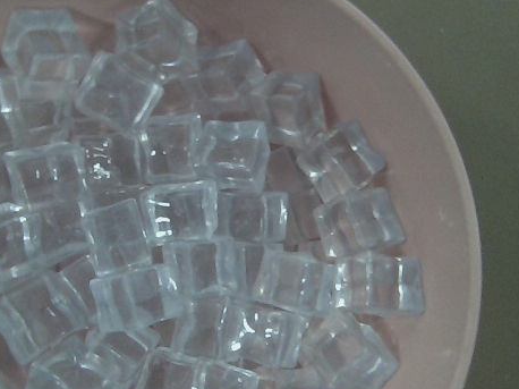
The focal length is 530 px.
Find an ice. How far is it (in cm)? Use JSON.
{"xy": [231, 159], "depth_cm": 21.5}
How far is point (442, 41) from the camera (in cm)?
27.1
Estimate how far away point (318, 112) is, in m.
0.220
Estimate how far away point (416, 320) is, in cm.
20.6
